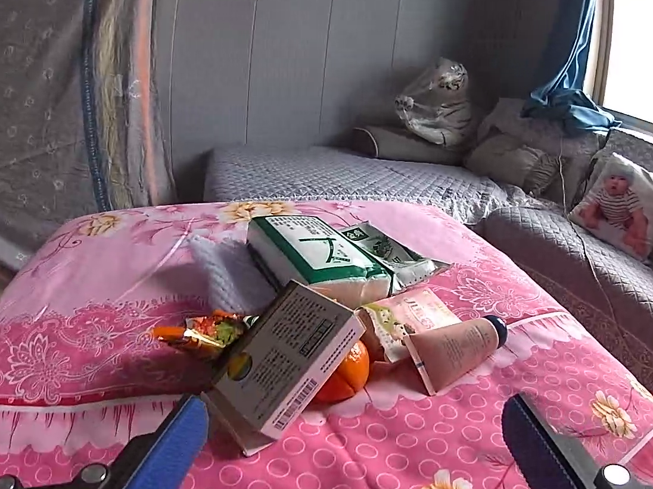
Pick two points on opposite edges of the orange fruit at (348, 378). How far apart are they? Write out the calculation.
Actual size ≈ 4.7 cm
Edges: (329, 403), (368, 354)
Size in the image = √((368 − 329)² + (403 − 354)²) = 63 px
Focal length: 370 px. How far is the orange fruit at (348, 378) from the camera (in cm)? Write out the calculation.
Distance from the camera = focal length × actual size / size in the image = 370 × 4.7 / 63 = 27.6 cm
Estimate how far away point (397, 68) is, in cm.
182.0
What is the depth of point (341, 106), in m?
1.835
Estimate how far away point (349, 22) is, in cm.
157.4
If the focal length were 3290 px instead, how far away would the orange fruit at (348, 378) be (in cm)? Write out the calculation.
Distance from the camera = focal length × actual size / size in the image = 3290 × 4.7 / 63 = 245.4 cm
